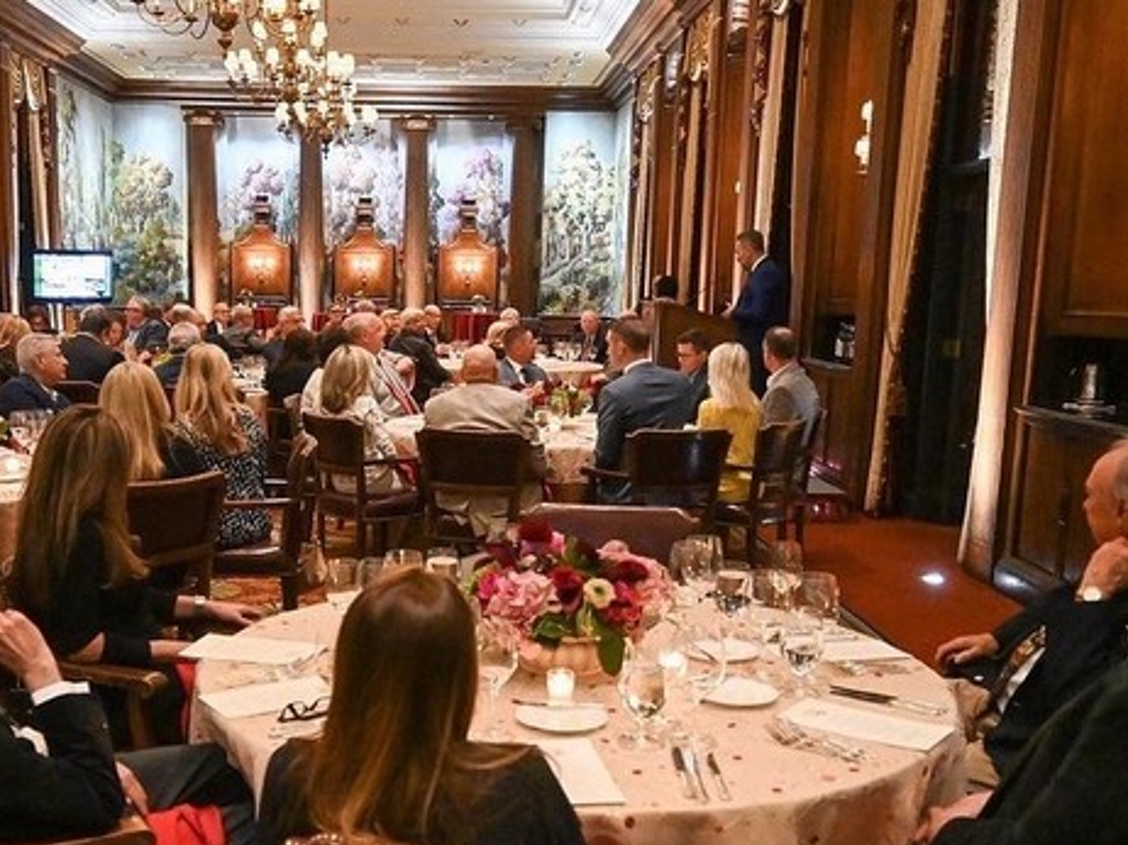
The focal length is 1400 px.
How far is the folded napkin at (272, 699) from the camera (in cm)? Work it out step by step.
Opposite edges: (208, 707), (330, 688)
Actual size ≈ 24.4 cm
Apparent size = √((330 - 208)² + (707 - 688)²) = 123 px
Distance from the camera = focal length · actual size / apparent size = 1400 · 24.4 / 123 = 277.7 cm
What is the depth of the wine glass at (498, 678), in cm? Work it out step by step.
Opposite edges: (496, 618), (492, 738)
Actual size ≈ 24.5 cm
Apparent size = √((496 - 492)² + (738 - 618)²) = 120 px
Distance from the camera = focal length · actual size / apparent size = 1400 · 24.5 / 120 = 285.8 cm
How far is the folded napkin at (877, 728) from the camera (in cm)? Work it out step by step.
Opposite edges: (786, 709), (944, 740)
Actual size ≈ 30.6 cm
Apparent size = √((944 - 786)² + (740 - 709)²) = 161 px
Distance from the camera = focal length · actual size / apparent size = 1400 · 30.6 / 161 = 266.1 cm
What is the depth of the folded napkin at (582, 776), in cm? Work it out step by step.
Opposite edges: (538, 741), (625, 802)
Actual size ≈ 17.9 cm
Apparent size = √((625 - 538)² + (802 - 741)²) = 106 px
Distance from the camera = focal length · actual size / apparent size = 1400 · 17.9 / 106 = 236.4 cm
